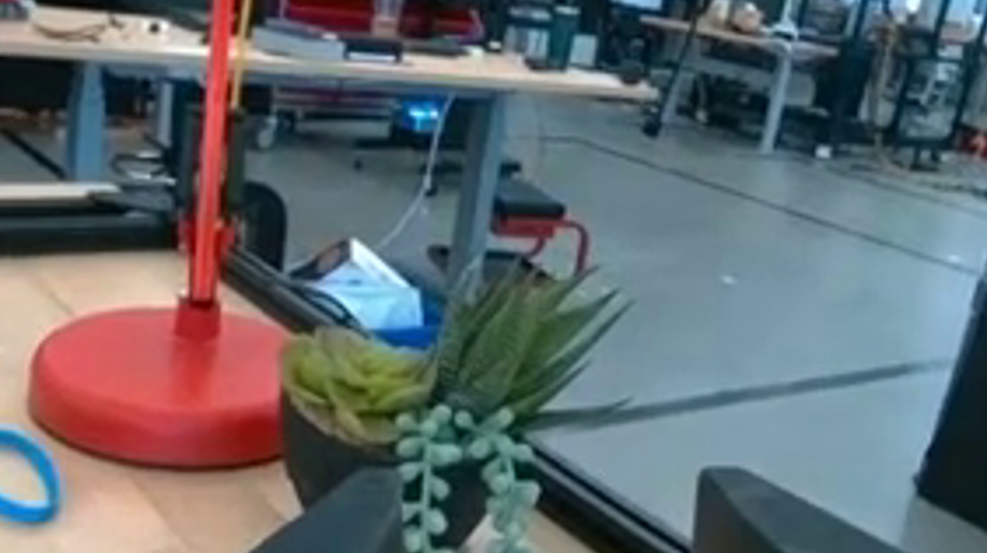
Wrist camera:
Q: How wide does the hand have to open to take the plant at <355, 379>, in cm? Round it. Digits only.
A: 6
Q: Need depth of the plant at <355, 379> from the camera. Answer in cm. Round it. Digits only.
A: 44
